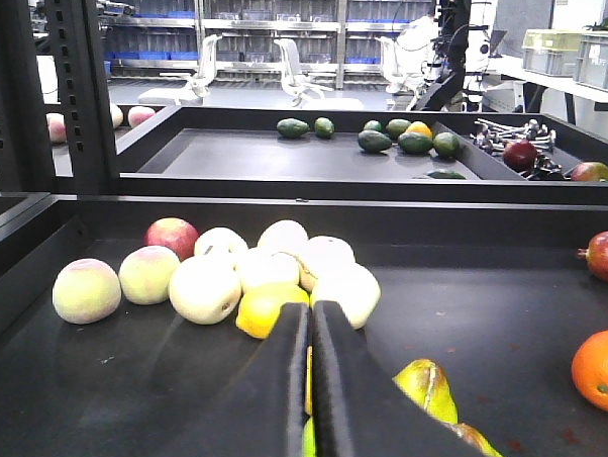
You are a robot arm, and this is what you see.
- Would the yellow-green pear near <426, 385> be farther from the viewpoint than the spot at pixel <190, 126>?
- No
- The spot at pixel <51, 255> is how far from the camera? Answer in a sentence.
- The depth of the spot at pixel <51, 255> is 0.751 m.
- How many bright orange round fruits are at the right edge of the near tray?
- There is one bright orange round fruit there.
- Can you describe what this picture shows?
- A dark gripper reaches over a black tray holding pale peach-like fruits and other colourful fruit, with more black trays of fruit behind it and white chairs in the background.
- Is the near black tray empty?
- No, there is fruit in the near black tray.
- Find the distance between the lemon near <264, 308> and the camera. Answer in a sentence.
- The camera is separated from the lemon near <264, 308> by 0.565 m.
